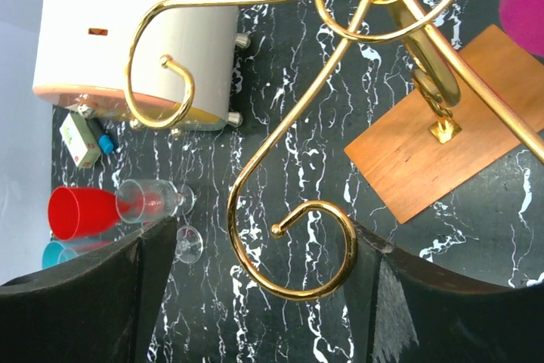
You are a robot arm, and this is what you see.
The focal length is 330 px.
Q: check: width of the red cup at (82, 209) < 0.05 m?
A: No
Q: What's the spatial distance between the red cup at (82, 209) and the white box at (85, 150)? Round it. Tell me briefly.
A: I get 0.26 m.
Q: What's the end-to-end length of the white box at (85, 150)? Round it. Tell me briefly.
A: It comes to about 0.12 m.
